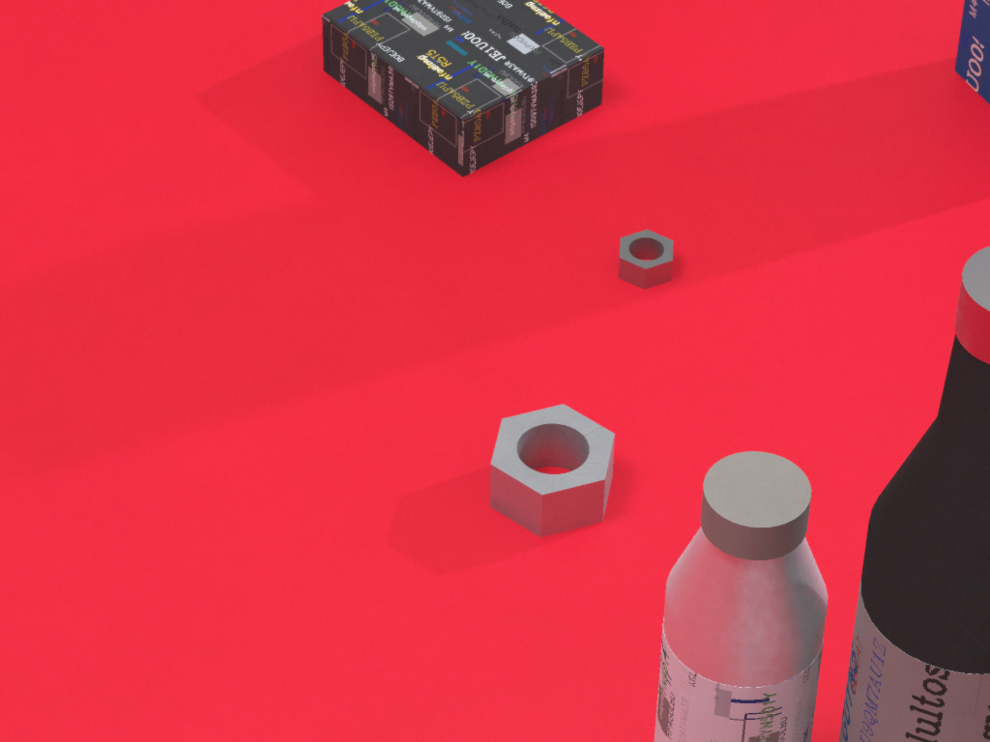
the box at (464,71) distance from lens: 120.1 cm
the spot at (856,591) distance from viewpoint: 104.6 cm
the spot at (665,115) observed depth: 123.0 cm
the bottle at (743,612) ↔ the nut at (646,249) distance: 29.7 cm
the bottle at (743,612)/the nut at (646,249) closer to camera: the bottle
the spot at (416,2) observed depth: 123.3 cm
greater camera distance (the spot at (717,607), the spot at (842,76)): the spot at (842,76)
